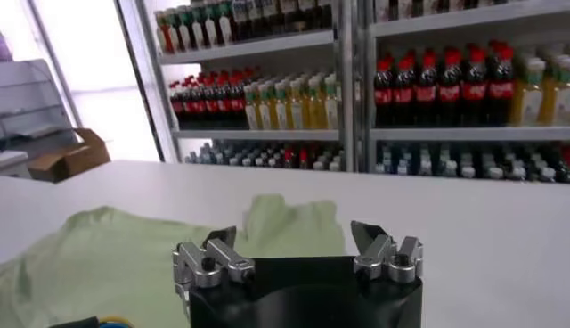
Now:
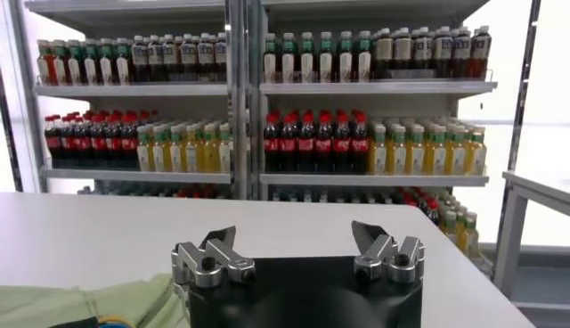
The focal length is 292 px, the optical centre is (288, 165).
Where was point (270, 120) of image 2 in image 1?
[381, 67]
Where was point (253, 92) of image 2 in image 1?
[361, 35]
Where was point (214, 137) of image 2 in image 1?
[319, 92]
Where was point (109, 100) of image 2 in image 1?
[217, 61]
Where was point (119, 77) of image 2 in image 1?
[223, 38]
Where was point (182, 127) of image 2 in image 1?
[286, 83]
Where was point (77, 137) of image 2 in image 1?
[195, 101]
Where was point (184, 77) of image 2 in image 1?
[286, 28]
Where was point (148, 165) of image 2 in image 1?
[256, 124]
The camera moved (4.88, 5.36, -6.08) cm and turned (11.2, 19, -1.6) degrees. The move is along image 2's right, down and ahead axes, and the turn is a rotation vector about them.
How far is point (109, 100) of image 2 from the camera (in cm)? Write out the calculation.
Match in image 1: (217, 61)
Lens distortion: small
With the camera's turn undone = (217, 61) rotated by (-11.2, -19, 1.6) degrees = (111, 109)
Disparity in y = 109 - 100 = 9 px, too small to triangulate
Depth by eye ~ 151.8 cm
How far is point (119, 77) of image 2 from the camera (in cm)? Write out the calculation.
Match in image 1: (223, 38)
Lens distortion: small
With the camera's turn undone = (223, 38) rotated by (-11.2, -19, 1.6) degrees = (121, 86)
Disparity in y = 86 - 77 = 9 px, too small to triangulate
Depth by eye ~ 123.8 cm
